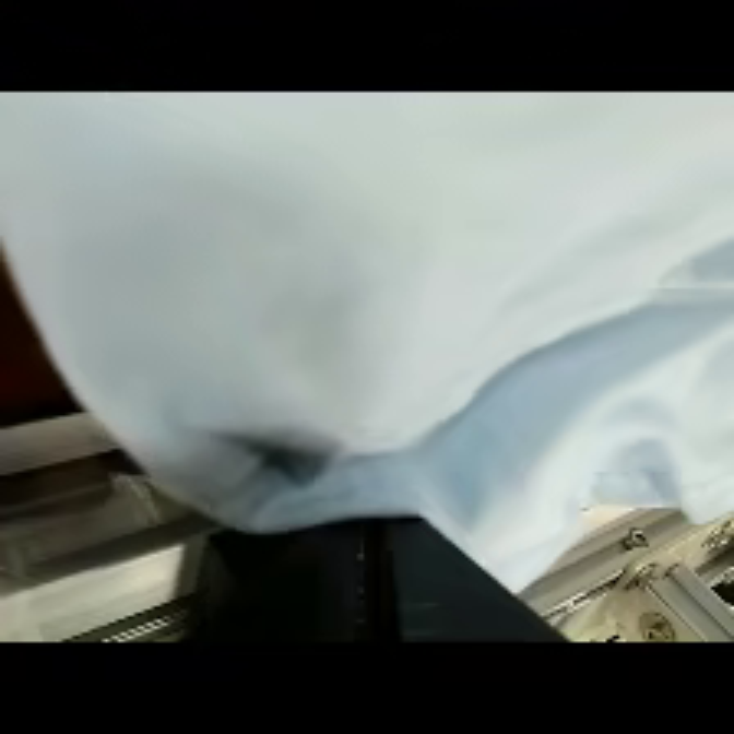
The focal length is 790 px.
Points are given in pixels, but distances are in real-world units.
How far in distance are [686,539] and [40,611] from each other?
312 millimetres

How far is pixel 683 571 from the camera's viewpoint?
0.39 metres

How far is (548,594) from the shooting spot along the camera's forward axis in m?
0.34

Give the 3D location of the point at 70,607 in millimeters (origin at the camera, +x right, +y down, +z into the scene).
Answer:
(-59, 49, 170)

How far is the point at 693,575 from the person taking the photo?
0.39 m

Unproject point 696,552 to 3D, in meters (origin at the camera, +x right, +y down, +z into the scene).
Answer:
(0.177, 0.087, 0.395)

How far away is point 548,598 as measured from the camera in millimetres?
339

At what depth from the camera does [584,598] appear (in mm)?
356

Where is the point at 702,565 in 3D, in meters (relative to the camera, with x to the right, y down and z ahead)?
(0.188, 0.097, 0.412)

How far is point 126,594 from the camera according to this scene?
0.18m

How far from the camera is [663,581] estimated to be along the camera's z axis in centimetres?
38.6

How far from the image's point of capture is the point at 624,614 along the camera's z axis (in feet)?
1.27

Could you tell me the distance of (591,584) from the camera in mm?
350
